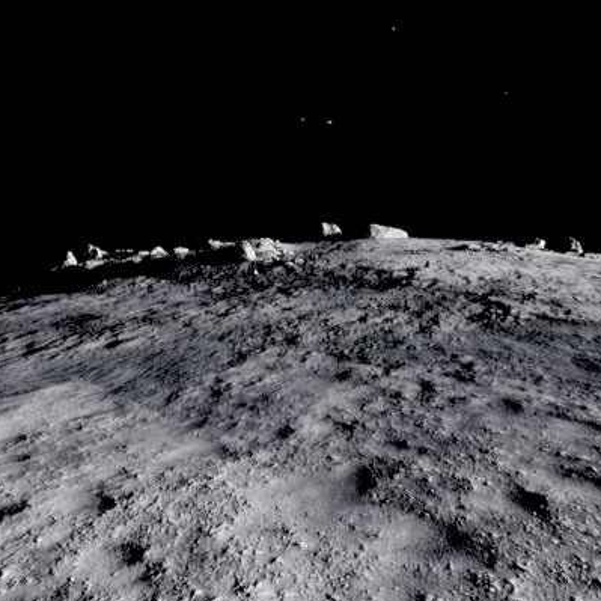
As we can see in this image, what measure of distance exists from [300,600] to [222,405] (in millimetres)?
6894

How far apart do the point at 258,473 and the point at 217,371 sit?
7.00 metres

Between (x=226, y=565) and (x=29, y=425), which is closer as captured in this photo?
(x=226, y=565)

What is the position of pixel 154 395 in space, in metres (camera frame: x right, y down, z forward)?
(-3.52, 2.33, 11.48)

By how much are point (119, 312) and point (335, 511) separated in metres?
24.3

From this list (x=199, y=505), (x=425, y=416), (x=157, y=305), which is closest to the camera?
(x=199, y=505)

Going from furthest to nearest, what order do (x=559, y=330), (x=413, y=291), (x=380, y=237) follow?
(x=380, y=237) > (x=413, y=291) > (x=559, y=330)

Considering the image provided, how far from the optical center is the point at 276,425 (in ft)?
27.8

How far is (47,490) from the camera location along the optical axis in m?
5.89

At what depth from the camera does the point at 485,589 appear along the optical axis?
11.6 ft

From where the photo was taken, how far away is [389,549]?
4.23 meters

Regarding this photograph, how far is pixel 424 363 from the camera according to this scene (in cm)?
1260

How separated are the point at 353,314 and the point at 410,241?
116ft

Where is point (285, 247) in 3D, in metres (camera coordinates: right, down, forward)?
(-1.62, -5.42, 53.49)

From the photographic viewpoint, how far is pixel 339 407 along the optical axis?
363 inches

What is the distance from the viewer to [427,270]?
35093 millimetres

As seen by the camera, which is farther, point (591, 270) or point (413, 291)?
point (591, 270)

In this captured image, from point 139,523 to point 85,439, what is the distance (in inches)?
159

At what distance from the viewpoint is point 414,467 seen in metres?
6.12

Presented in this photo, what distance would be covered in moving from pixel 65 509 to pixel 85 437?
3414 mm

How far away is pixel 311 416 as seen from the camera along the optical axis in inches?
345

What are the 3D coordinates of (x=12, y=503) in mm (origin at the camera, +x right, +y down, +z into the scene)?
(-3400, 2417, 5491)

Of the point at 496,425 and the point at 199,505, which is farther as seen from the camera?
the point at 496,425
